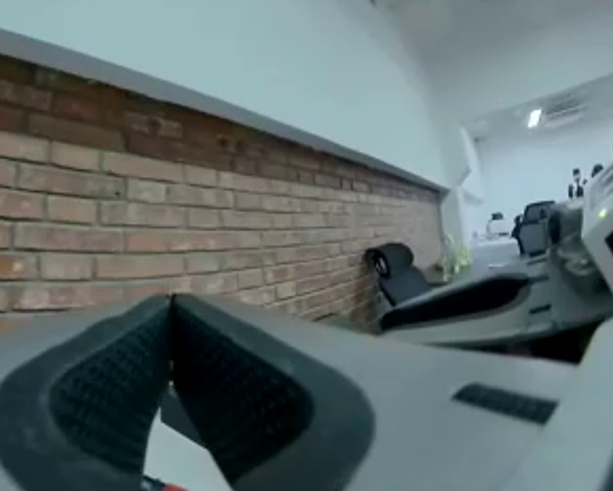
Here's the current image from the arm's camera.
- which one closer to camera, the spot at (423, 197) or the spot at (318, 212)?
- The spot at (318, 212) is closest.
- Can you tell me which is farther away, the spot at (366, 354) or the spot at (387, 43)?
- The spot at (387, 43) lies farther out.
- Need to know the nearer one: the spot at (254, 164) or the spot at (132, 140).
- The spot at (132, 140) is closest.
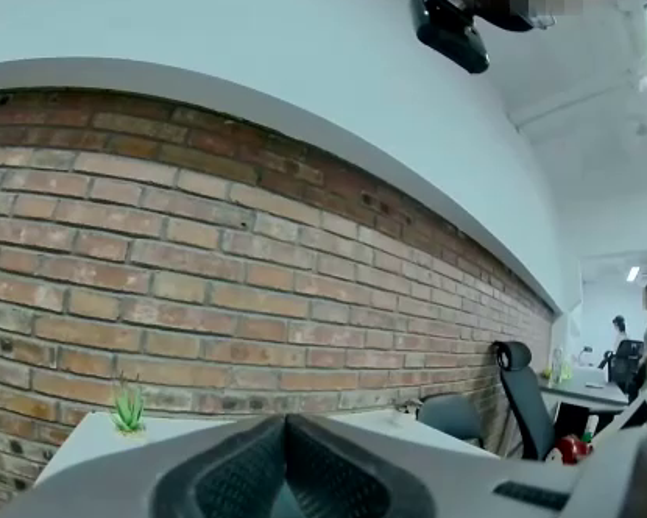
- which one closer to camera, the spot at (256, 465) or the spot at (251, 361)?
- The spot at (256, 465) is closest.
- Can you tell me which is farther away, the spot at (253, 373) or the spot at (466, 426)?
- The spot at (466, 426) lies farther out.
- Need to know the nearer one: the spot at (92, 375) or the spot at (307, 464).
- The spot at (307, 464) is closest.
